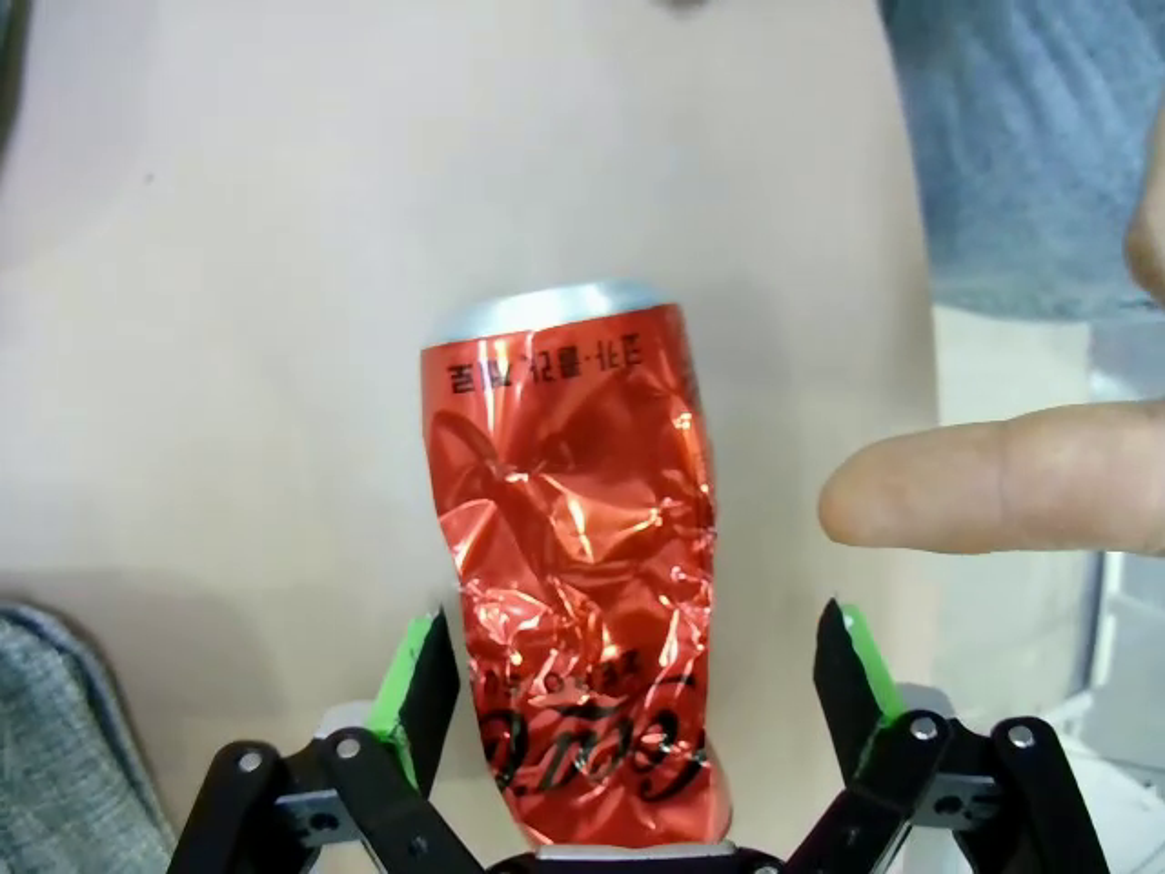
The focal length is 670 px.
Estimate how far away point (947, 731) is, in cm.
8.9
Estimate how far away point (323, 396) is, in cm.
14.8
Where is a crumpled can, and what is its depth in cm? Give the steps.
Position in the image: (572, 548)
Edge pixels: (461, 589), (712, 555)
Span in the image = √((712 - 461)² + (589 - 555)²) = 253 px
Actual span ≈ 4.5 cm
Distance = focal length × actual span / span in the image = 670 × 4.5 / 253 = 11.9 cm
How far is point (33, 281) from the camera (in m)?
0.134
